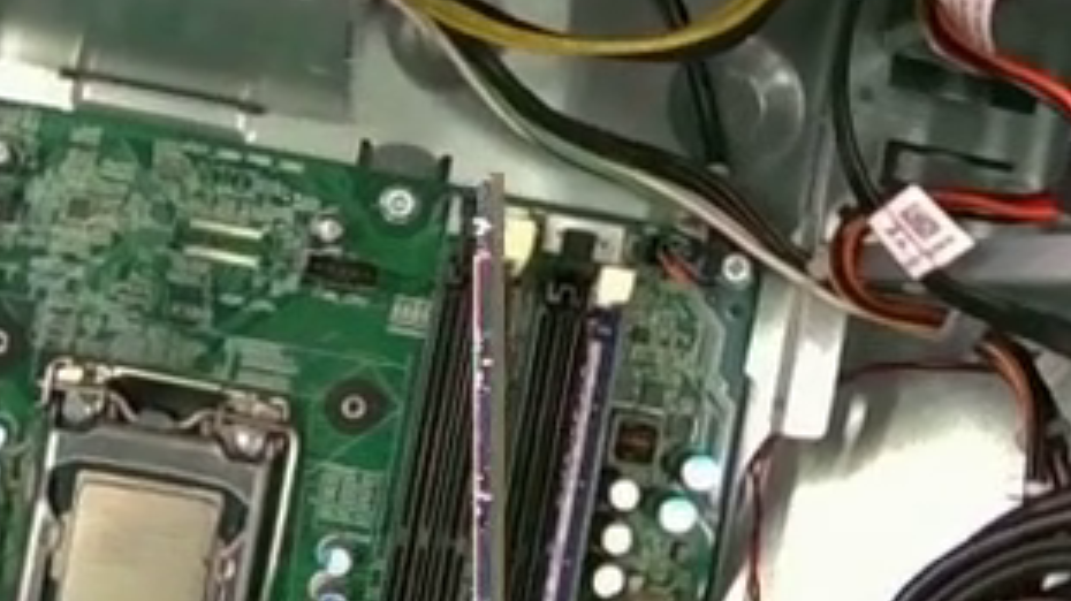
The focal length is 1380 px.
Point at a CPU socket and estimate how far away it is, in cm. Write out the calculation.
Position in the image: (164, 471)
Opposite edges: (34, 531), (273, 568)
Apparent span = √((273 − 34)² + (568 − 531)²) = 242 px
Real span ≈ 4.9 cm
Depth = focal length × real span / apparent span = 1380 × 4.9 / 242 = 27.9 cm
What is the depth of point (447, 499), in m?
0.28
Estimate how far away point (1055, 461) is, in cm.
25.9
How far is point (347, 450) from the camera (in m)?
0.29
